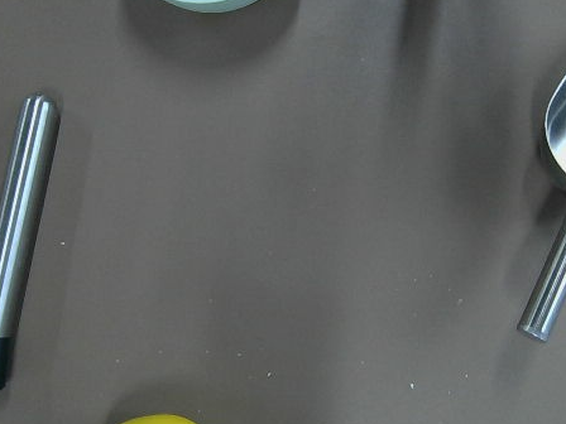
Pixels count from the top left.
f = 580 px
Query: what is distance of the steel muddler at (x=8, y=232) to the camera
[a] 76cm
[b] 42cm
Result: b
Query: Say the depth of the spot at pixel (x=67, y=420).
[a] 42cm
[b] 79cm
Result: a
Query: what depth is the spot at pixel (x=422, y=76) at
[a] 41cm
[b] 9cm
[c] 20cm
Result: a
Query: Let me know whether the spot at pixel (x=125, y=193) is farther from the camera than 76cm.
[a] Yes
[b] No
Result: b
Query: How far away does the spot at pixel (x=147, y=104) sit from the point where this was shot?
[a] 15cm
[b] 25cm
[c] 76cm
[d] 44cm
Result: d
